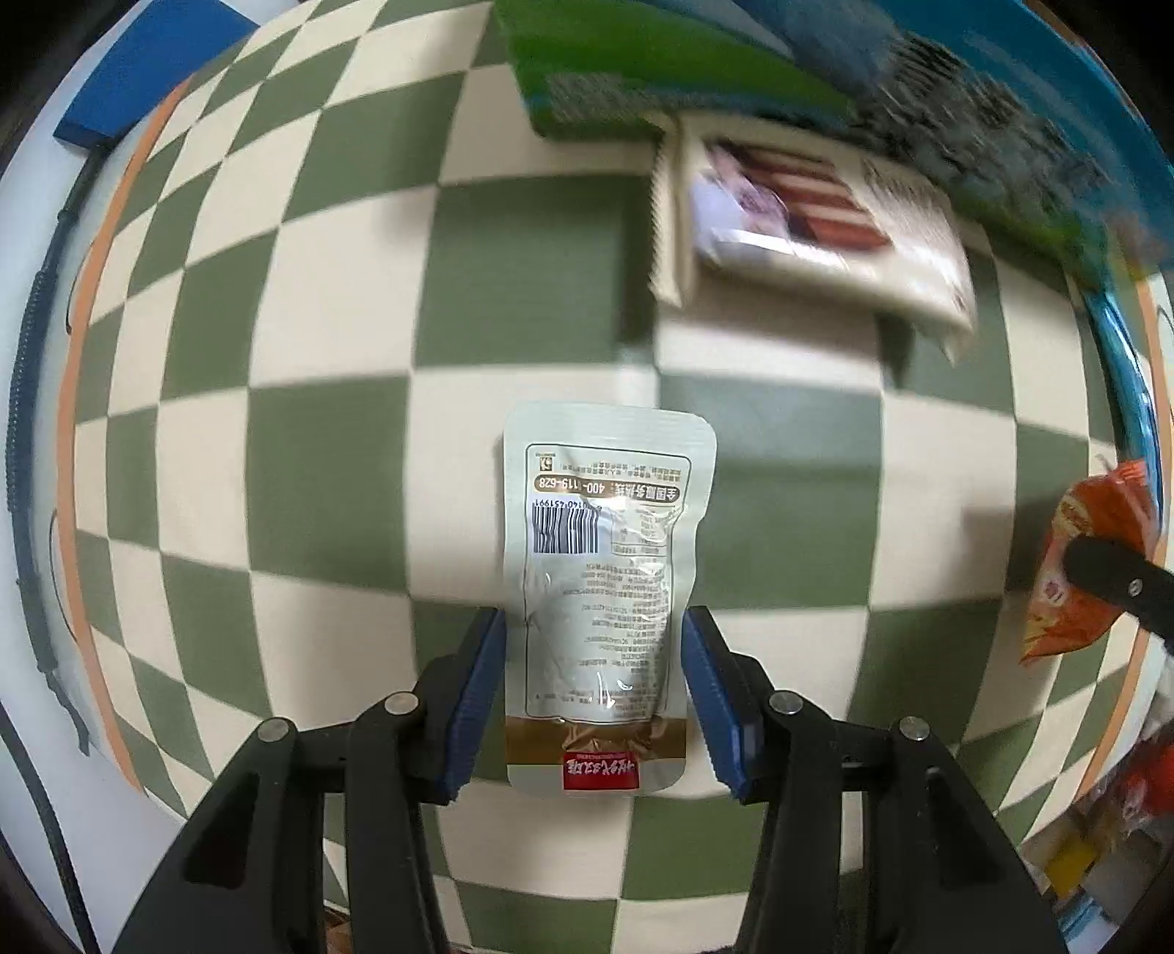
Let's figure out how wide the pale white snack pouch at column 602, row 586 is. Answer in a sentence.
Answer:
The real width of the pale white snack pouch at column 602, row 586 is roughly 0.050 meters.
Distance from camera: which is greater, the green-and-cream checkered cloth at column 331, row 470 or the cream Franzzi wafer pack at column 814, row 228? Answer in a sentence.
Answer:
Between the green-and-cream checkered cloth at column 331, row 470 and the cream Franzzi wafer pack at column 814, row 228, the object deeper in the scene is the green-and-cream checkered cloth.
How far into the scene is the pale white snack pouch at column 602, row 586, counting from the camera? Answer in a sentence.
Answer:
The distance between the lens and the pale white snack pouch at column 602, row 586 is 0.117 meters.
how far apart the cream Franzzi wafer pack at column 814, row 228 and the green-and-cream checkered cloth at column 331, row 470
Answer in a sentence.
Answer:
As the crow flies, the cream Franzzi wafer pack at column 814, row 228 to the green-and-cream checkered cloth at column 331, row 470 is 0.172 meters.
